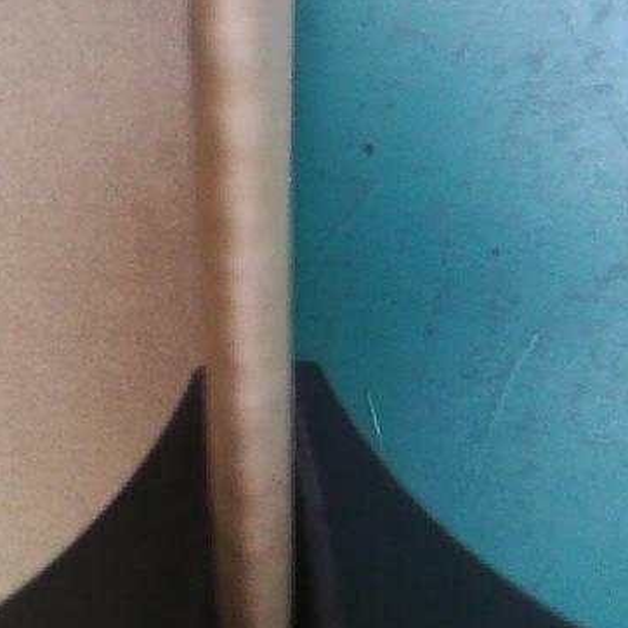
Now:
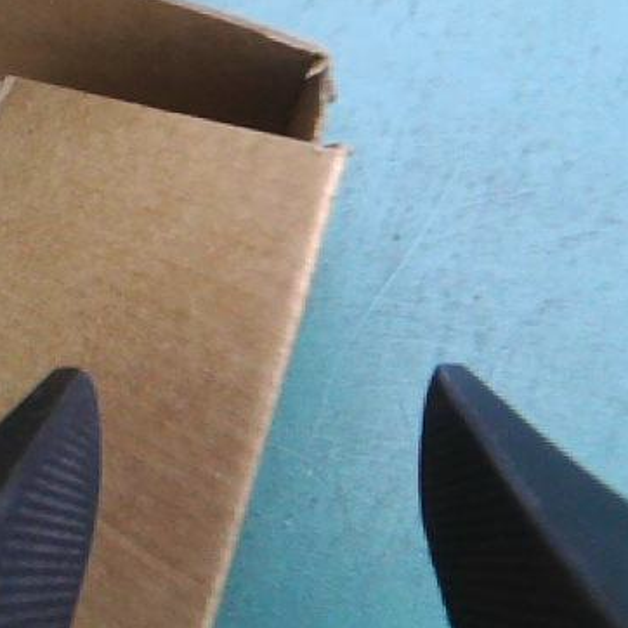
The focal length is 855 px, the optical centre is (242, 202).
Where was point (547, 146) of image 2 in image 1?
out of view
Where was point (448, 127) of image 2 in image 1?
out of view
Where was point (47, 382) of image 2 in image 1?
on the gripper
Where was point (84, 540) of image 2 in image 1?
on the gripper
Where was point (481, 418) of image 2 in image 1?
on the gripper
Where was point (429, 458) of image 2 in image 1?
on the gripper
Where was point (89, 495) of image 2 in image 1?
on the gripper
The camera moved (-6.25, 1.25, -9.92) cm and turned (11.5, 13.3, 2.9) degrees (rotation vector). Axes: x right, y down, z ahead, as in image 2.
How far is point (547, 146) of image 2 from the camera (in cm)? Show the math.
In image 1: out of view, so can't triangulate
Estimated depth ~ 27.0 cm
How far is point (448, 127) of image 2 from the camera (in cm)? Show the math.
In image 1: out of view, so can't triangulate
Estimated depth ~ 26.9 cm
